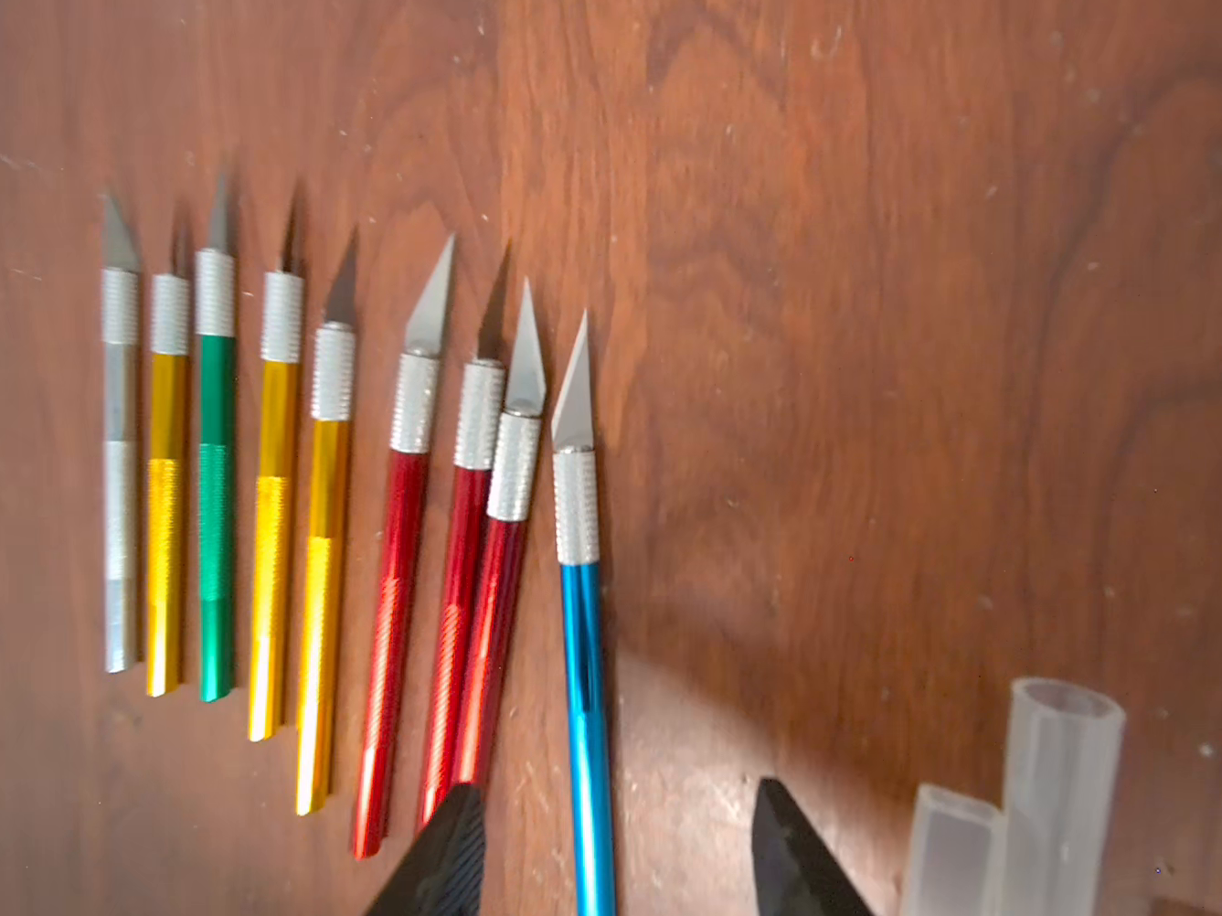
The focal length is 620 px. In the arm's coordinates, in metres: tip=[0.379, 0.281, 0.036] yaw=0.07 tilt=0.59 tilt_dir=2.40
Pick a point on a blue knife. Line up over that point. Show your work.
Blue knife: pixel (582, 655)
Where the gripper would land: (677, 746)
Offset right in the picture ~ -0.019 m
Offset up in the picture ~ 0.015 m
Picture right, in the arm's axes = (cos(yaw), sin(yaw)) = (cos(0.07), sin(0.07)) = (0.998, 0.070)
Picture up, in the arm's axes = (-sin(yaw), cos(yaw)) = (-0.070, 0.998)
Move = offset right * picture right + offset up * picture up = -0.019 * (0.998, 0.070) + 0.015 * (-0.070, 0.998) = (-0.020, 0.014) m
Goal = tip + move = (0.379, 0.281) + (-0.020, 0.014) = (0.359, 0.295) m
Length of the move = sqrt((-0.020)**2 + 0.014**2) = 0.024 m
Lined up already (within 0.02 m)? 0.024 >= 0.02, so no
